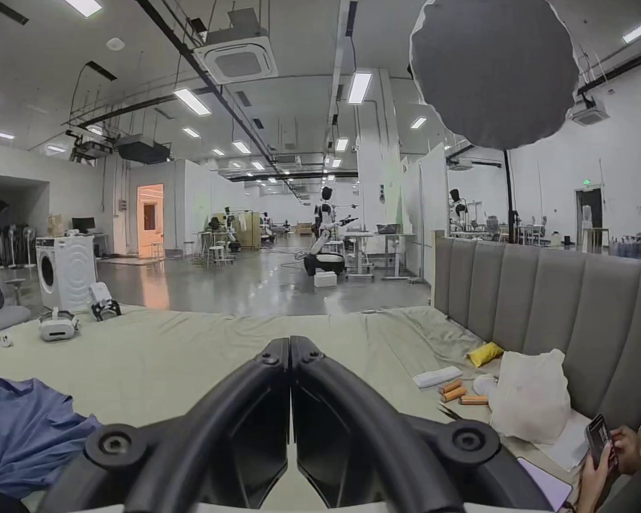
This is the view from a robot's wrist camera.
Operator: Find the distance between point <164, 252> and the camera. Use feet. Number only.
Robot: 21.2
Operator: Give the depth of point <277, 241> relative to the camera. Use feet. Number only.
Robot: 24.3
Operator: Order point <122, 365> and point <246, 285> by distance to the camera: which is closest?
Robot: point <122, 365>
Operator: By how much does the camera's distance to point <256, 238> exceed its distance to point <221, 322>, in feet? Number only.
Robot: 20.3
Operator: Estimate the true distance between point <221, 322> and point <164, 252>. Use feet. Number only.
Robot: 22.3
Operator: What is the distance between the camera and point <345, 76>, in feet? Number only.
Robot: 18.5
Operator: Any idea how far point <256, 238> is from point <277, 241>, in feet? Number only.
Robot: 2.1
